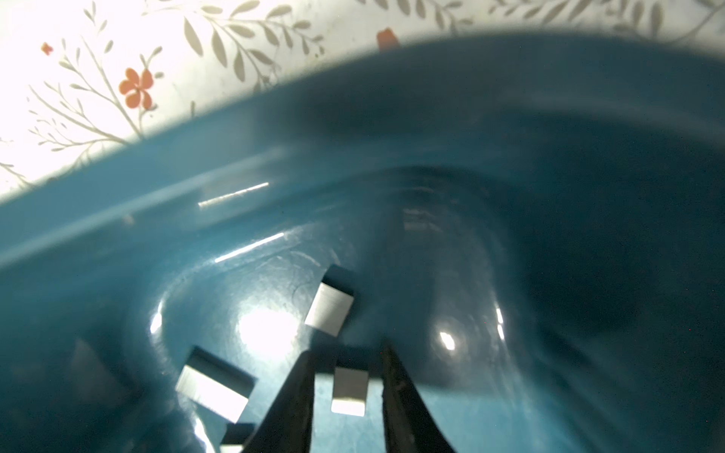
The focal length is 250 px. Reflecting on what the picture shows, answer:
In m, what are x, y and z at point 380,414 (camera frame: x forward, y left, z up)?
(0.097, -0.012, -0.069)

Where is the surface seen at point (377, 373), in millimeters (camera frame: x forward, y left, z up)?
(94, -10, -53)

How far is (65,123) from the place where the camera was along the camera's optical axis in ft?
0.297

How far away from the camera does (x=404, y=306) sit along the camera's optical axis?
0.289 feet

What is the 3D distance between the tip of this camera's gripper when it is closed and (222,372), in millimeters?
48

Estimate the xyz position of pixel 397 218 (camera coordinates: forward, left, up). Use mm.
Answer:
(85, -16, 1)

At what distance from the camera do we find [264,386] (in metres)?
0.098

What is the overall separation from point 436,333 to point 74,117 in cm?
14.7

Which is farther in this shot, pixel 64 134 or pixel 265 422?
pixel 64 134

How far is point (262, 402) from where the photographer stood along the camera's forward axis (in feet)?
0.326

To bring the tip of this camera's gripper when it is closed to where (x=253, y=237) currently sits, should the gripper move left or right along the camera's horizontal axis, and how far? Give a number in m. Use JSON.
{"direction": "left", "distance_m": 0.032}

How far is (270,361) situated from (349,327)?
3.3 centimetres

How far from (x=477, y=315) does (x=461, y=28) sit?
0.086m

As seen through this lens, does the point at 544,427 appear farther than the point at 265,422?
Yes

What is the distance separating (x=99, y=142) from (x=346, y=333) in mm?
109

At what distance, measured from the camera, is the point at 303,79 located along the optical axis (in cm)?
8.2

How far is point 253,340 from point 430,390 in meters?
0.068

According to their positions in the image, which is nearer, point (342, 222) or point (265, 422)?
point (265, 422)

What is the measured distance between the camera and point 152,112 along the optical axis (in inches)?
3.46

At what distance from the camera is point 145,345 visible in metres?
0.099

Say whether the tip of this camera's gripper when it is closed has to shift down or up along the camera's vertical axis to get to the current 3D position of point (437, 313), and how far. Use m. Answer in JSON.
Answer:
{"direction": "up", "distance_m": 0.020}

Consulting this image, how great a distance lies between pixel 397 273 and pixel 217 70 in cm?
8.7

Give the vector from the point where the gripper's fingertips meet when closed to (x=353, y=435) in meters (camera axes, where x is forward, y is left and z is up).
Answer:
(0.006, -0.003, -0.029)

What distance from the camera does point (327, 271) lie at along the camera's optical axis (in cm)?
8.8

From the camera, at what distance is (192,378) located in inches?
3.88
